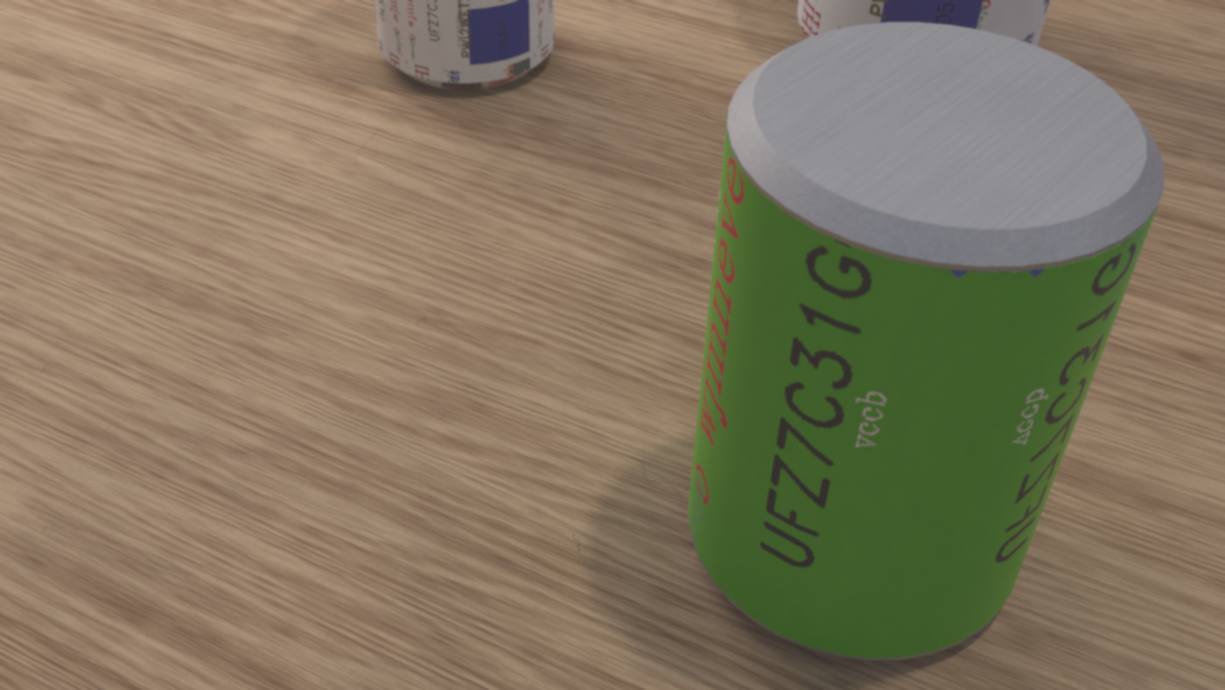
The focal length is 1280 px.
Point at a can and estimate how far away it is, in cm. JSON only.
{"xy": [905, 326], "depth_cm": 20.2}
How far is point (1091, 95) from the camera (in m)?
0.224
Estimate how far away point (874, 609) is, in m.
0.249
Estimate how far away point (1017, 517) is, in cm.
24.1
